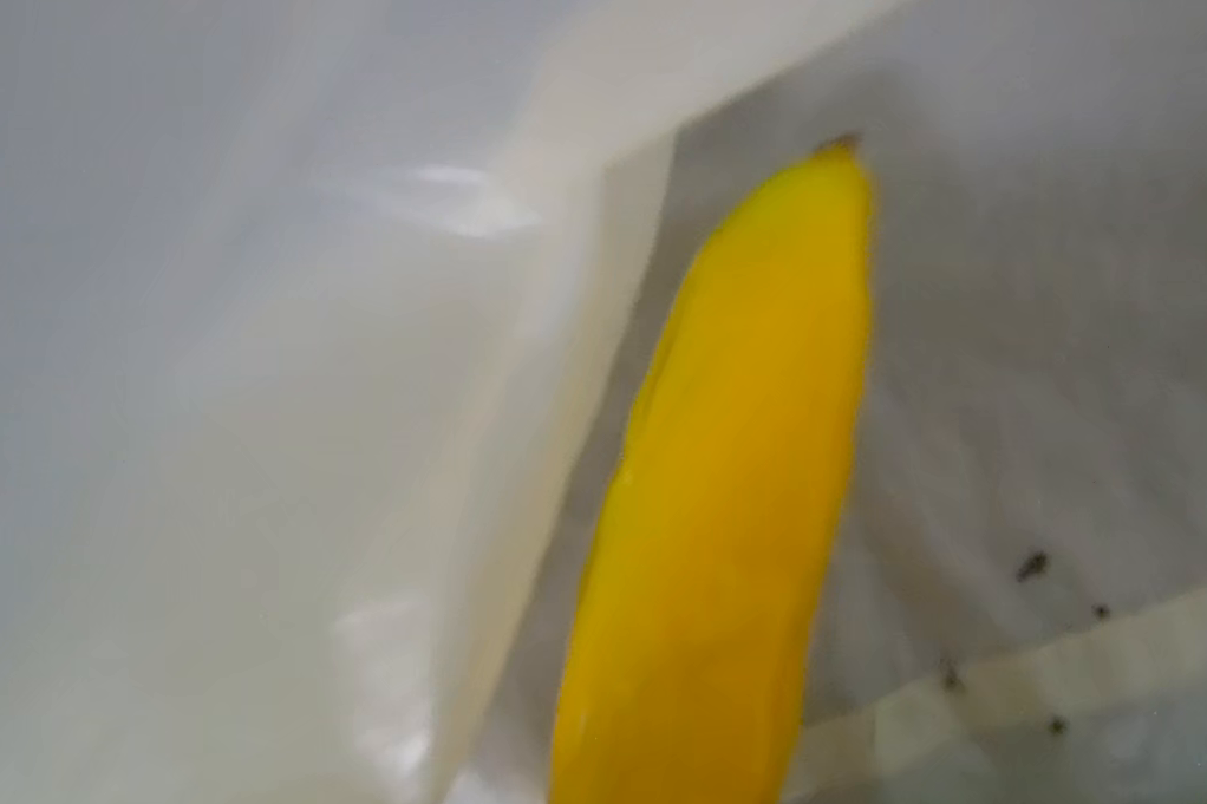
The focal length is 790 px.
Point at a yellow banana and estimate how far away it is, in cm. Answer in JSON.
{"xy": [679, 704], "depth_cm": 7.9}
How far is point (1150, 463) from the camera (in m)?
0.094
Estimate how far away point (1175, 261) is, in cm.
9.1
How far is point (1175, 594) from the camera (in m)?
0.094
